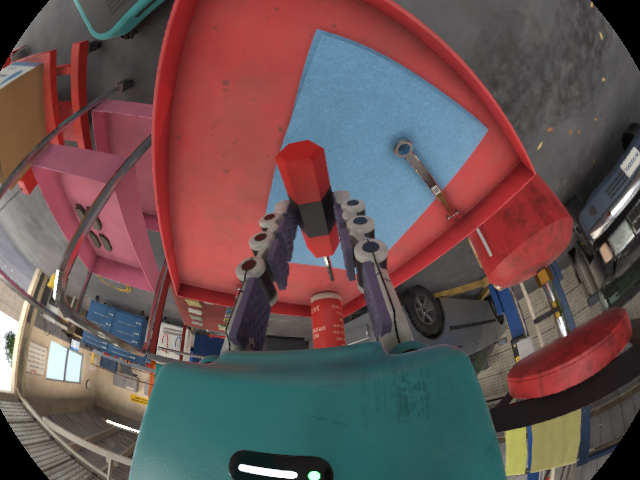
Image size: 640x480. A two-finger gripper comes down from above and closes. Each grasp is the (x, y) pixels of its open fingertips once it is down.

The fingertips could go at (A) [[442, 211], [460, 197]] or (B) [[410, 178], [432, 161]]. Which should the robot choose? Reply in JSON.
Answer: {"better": "B", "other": "off_balance"}

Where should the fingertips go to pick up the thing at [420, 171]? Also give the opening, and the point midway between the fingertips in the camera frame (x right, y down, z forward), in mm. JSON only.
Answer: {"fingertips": [[422, 194], [444, 178]], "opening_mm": 34, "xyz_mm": [137, -65, 234]}

